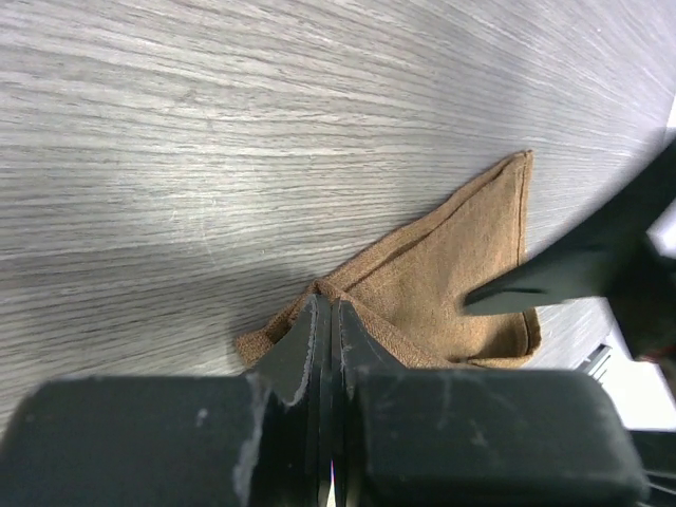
What's the z-distance of pixel column 254, row 179 from the camera? Give it in inches.
Answer: 5.3in
What's the z-distance of pixel column 425, row 138 from the camera? Give it in inches.
Answer: 7.6in
What's the z-distance of pixel column 423, row 167 from the camera? Give it in inches.
Answer: 7.8in
What's the z-distance of pixel column 155, row 125 from the camera? Give it in inches.
Answer: 4.3in
What's the z-distance of pixel column 34, row 260 from the camera? Give it in inches.
Answer: 3.8in
What's the z-distance of pixel column 432, row 321 from the camera? Give it in inches.
Answer: 9.2in
From where this photo was taken, how far away is pixel column 104, row 275? Give it in inches.
Answer: 4.3in
Based on this photo, what's the distance between pixel column 254, row 179 and pixel column 423, row 167? Give it in inches.
Answer: 3.7in
